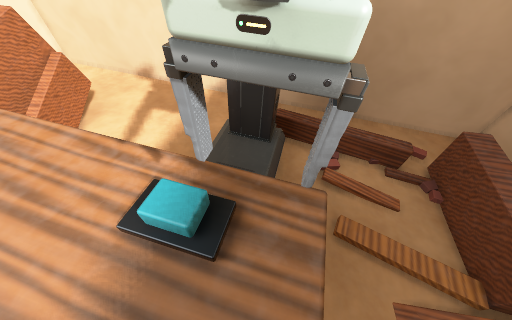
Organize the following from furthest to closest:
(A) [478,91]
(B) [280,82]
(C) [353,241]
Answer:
(A) [478,91] > (C) [353,241] > (B) [280,82]

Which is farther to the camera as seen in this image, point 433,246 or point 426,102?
point 426,102

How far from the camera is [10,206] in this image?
40.4 centimetres

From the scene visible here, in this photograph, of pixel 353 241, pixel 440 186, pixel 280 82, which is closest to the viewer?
pixel 280 82

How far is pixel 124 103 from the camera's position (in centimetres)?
201.9

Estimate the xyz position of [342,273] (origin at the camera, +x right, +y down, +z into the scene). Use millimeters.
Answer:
(472, 619, 1057)

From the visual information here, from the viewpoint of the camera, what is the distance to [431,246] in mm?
1183

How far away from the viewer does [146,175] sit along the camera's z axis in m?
0.476

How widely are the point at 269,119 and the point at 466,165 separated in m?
1.272

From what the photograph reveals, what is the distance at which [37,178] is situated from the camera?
453mm

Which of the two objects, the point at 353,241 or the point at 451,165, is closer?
the point at 353,241

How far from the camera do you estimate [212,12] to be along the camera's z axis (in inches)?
4.05

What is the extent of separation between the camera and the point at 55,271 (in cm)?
33.1

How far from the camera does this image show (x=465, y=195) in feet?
3.902

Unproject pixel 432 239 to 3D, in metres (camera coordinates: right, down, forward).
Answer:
(1.105, 0.498, 1.213)

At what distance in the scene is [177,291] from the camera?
0.322m

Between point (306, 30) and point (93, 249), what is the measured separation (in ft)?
1.563

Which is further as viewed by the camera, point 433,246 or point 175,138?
point 175,138

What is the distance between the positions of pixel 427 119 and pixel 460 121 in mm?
261

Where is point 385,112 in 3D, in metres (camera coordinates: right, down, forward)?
(1.298, -0.476, 1.941)

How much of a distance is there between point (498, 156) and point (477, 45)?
887 millimetres

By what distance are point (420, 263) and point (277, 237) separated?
1157 millimetres

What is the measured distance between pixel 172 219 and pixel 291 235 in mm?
230
